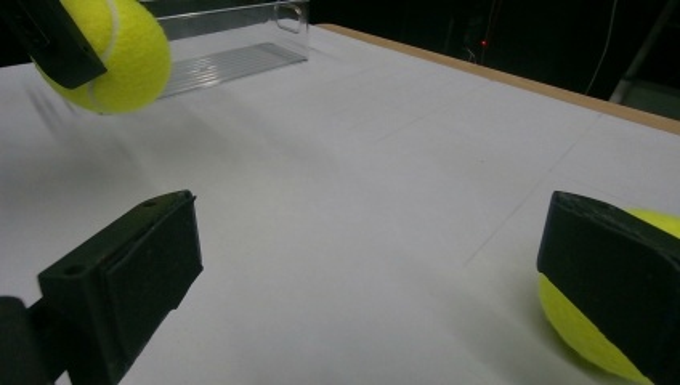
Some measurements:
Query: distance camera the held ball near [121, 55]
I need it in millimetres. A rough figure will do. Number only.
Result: 174
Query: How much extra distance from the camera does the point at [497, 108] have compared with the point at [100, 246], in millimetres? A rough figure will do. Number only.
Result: 292
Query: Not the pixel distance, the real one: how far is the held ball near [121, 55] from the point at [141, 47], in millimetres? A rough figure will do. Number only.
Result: 12
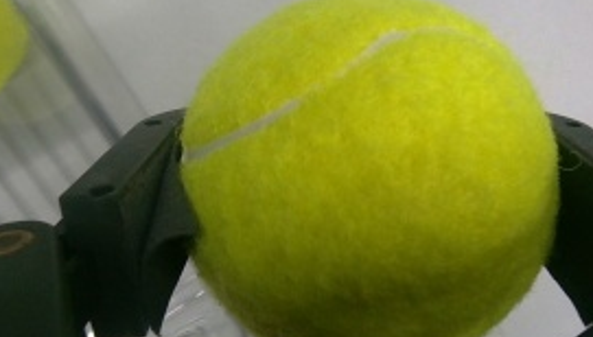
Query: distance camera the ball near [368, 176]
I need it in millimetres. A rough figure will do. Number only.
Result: 55
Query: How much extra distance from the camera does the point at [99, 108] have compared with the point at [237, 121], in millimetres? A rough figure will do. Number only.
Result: 126
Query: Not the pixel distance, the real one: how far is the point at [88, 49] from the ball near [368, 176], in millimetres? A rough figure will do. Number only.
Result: 165
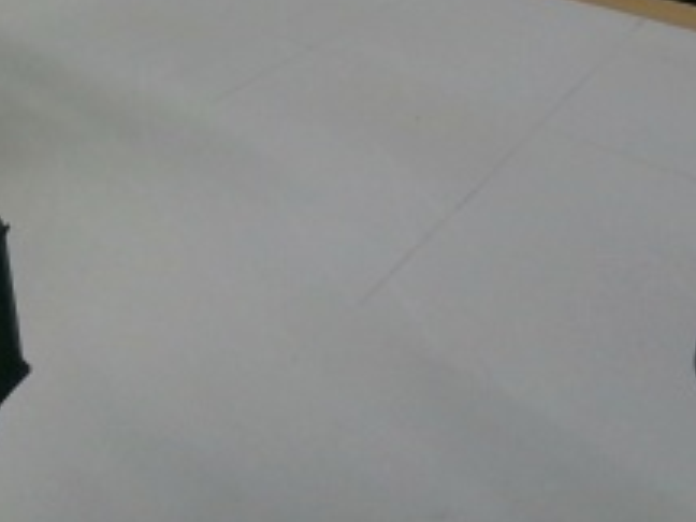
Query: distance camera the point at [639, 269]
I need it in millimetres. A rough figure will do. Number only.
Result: 233
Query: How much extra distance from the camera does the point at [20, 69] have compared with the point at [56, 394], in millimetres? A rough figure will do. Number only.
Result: 132
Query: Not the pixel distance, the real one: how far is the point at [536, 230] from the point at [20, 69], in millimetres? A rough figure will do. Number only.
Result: 240
